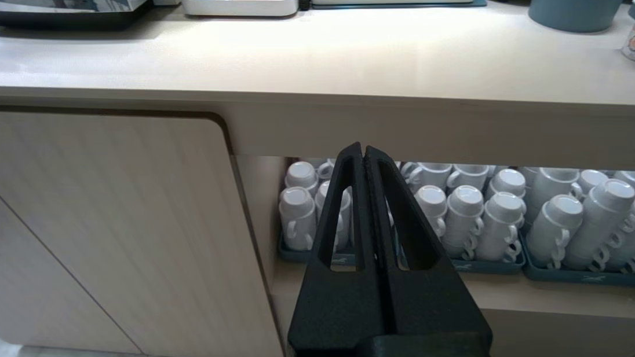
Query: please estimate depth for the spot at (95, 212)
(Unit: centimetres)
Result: Roughly 62.4 centimetres from the viewpoint.
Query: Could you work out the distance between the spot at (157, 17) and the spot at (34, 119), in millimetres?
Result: Estimated: 247 millimetres.
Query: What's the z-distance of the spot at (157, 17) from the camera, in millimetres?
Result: It's roughly 620 millimetres from the lens.
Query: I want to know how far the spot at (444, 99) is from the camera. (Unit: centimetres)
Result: Maybe 41.6 centimetres.
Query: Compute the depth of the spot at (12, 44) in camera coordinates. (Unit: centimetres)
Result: Maybe 56.1 centimetres.
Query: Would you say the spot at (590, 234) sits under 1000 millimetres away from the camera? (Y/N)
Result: Y
